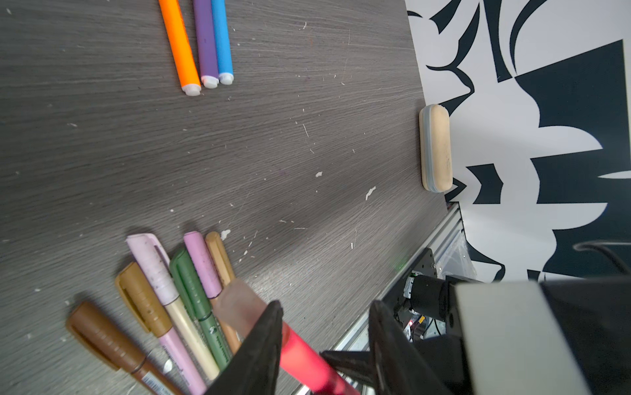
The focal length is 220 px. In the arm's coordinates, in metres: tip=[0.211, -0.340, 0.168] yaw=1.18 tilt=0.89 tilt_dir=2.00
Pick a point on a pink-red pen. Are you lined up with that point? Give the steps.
Pink-red pen: pixel (300, 355)
Spot straight below the gripper: (220, 266)
Error right in the picture ≈ 0.003 m
Error up in the picture ≈ -0.024 m
Picture right, in the arm's axes = (cos(yaw), sin(yaw)) = (cos(1.18), sin(1.18)) = (0.381, 0.925)
Picture up, in the arm's axes = (-sin(yaw), cos(yaw)) = (-0.925, 0.381)
Move = error right · picture right + error up · picture up = 0.003 · (0.381, 0.925) + (-0.024) · (-0.925, 0.381) = (0.023, -0.006) m
Target = tip + move = (0.211, -0.340) + (0.023, -0.006) = (0.234, -0.346) m
Distance to move = √(0.023² + (-0.006)²) = 0.024 m
Lined up (within 0.02 m)? 0.024 ≥ 0.02, so no
